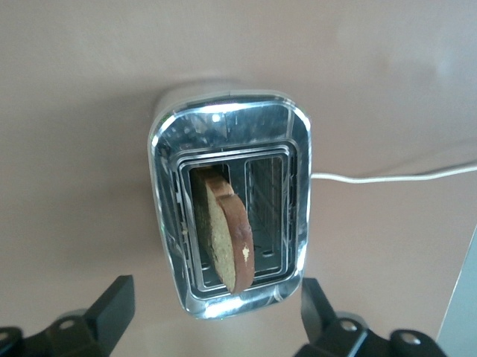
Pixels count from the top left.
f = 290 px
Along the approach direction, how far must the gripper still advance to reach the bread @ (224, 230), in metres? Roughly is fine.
0.09
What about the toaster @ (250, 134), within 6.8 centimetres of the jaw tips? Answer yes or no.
no
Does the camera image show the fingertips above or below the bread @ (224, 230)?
below
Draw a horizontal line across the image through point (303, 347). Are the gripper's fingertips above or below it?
above
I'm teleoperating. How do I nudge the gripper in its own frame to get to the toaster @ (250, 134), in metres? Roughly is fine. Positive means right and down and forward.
0.02, -0.09, 0.10
